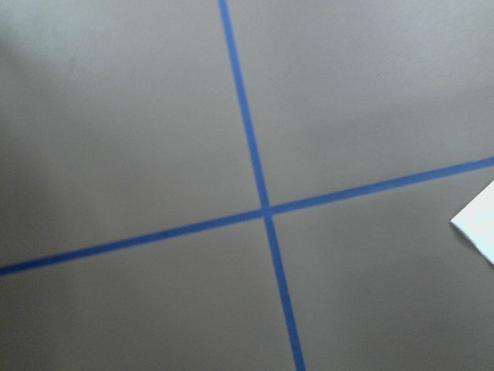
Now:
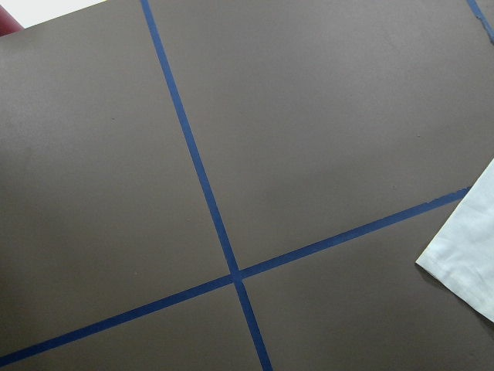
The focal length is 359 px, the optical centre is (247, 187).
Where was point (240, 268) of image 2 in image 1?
[271, 204]
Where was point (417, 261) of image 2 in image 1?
[452, 220]
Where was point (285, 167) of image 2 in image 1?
[330, 108]
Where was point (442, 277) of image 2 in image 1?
[476, 240]
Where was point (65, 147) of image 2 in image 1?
[108, 63]
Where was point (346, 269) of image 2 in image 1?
[378, 218]
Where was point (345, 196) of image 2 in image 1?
[388, 146]
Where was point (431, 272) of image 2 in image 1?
[465, 233]
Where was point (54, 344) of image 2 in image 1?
[85, 252]
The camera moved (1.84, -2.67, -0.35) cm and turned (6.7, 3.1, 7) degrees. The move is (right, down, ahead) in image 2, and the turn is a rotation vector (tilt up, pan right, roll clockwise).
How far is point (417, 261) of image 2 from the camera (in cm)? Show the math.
Same point in image 1: (452, 220)
Lens distortion: small
Without the rotation = (452, 220) rotated by (-6.7, -3.1, -7) degrees = (435, 237)
Shift in y = 237 - 261 = -24 px
Pixels from centre = 237 - 187 = 50 px
Depth = (focal length * move down - pixels from centre * move ahead) / shift = (359 * (-2.67) - 50 * (-0.35)) / (-24) = (-958.53 - (-17.5)) / (-24) = -941.03 / (-24) = 39.2 cm
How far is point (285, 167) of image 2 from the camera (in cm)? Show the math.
Same point in image 1: (330, 108)
Lens distortion: small
Without the rotation = (330, 108) rotated by (-6.7, -3.1, -7) degrees = (301, 144)
Shift in y = 144 - 167 = -23 px
Pixels from centre = 144 - 187 = -43 px
Depth = (focal length * move down - pixels from centre * move ahead) / shift = (359 * (-2.67) - (-43) * (-0.35)) / (-23) = (-958.53 - 15.05) / (-23) = -973.58 / (-23) = 42.3 cm
